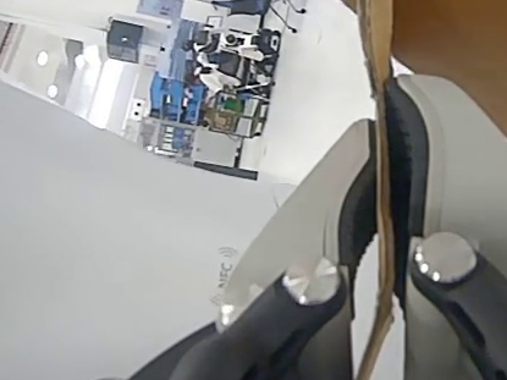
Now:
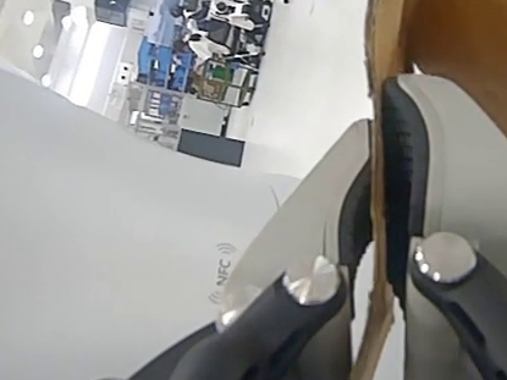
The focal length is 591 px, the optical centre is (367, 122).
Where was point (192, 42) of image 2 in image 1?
[203, 75]
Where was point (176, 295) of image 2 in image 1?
[178, 299]
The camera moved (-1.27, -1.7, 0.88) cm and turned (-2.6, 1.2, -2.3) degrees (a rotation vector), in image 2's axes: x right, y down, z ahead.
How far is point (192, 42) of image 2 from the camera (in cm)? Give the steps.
Same point in image 1: (203, 75)
Lens distortion: small
Without the rotation = (203, 75) rotated by (2.6, -1.2, 2.3) degrees = (191, 41)
Disparity in x = 191 − 192 = -1 px, too small to triangulate
Depth by eye ≈ 530.7 cm
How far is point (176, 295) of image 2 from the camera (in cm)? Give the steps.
Same point in image 1: (178, 299)
Lens distortion: too large to triangulate
Depth by eye ≈ 35.6 cm
